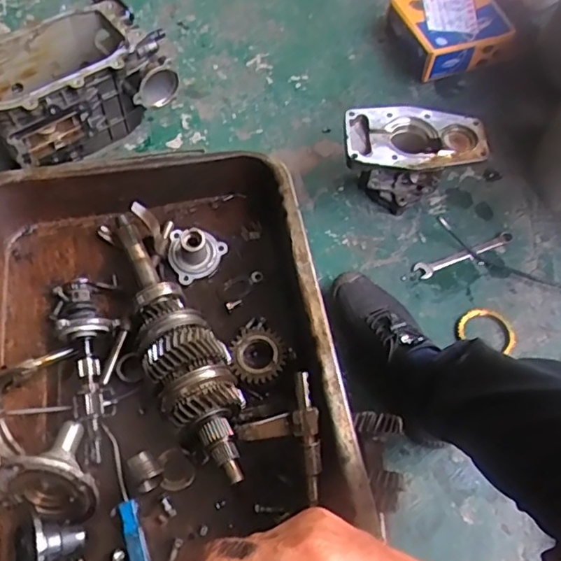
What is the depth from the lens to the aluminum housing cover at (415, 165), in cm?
85.6
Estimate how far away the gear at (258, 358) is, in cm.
73.4
